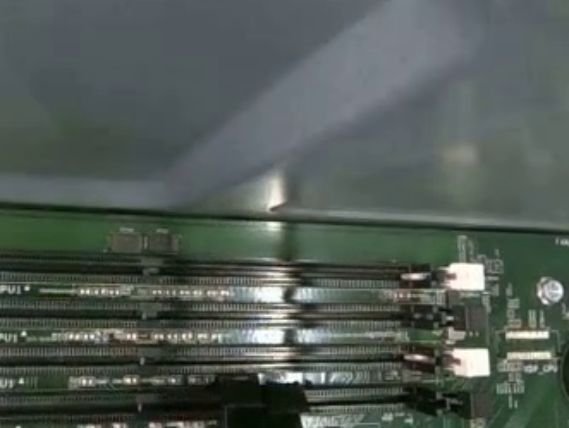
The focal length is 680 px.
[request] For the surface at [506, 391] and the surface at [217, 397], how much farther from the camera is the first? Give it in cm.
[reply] It's 3.5 centimeters farther away.
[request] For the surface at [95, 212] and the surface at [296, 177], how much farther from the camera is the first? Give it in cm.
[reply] It's 3.1 centimeters farther away.
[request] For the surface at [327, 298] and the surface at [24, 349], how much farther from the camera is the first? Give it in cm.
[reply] It's 2.9 centimeters farther away.
